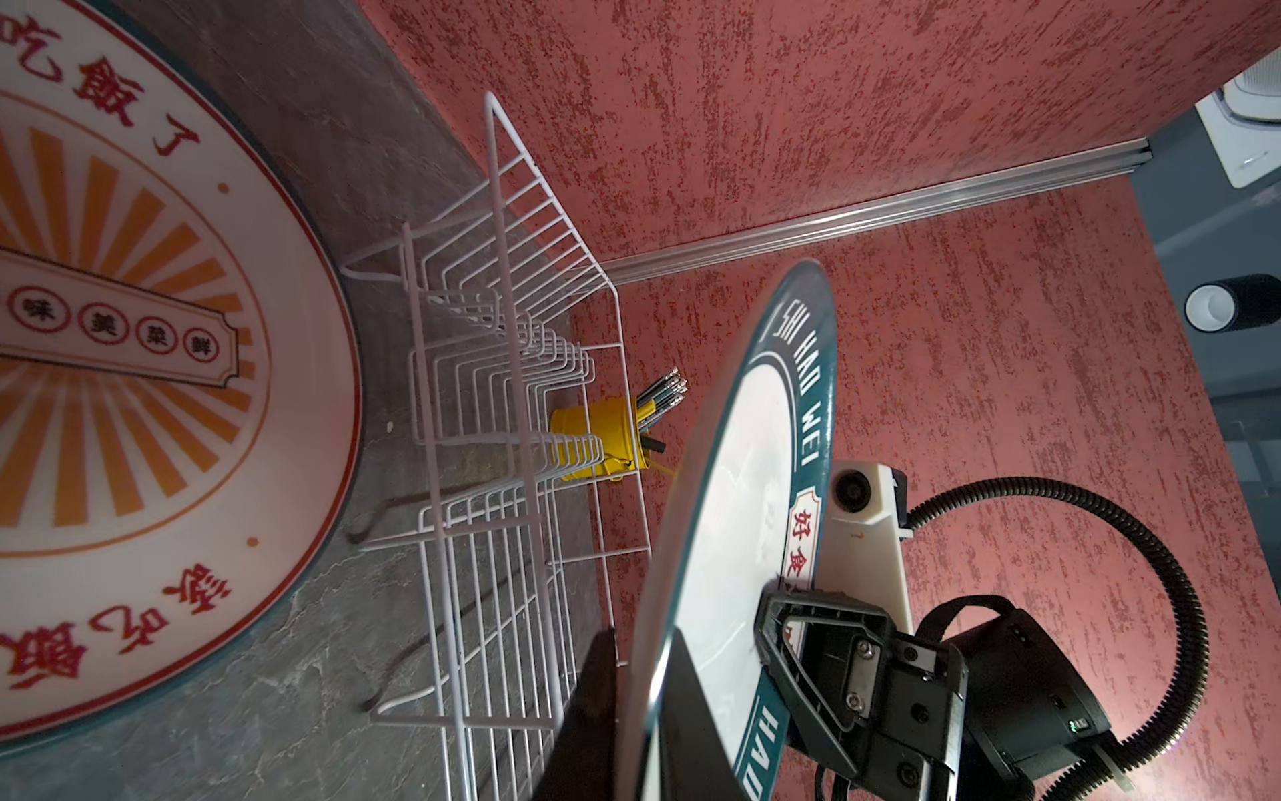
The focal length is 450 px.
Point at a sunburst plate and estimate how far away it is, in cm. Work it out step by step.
Pixel: (139, 381)
Edges: (180, 76), (180, 672)
Size in the image = 672 - 76 = 596 px
Actual size ≈ 19.3 cm
Depth = focal length * actual size / size in the image = 450 * 19.3 / 596 = 14.6 cm
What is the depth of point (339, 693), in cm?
22.1
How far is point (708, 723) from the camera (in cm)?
6.9
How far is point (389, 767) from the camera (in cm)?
24.3
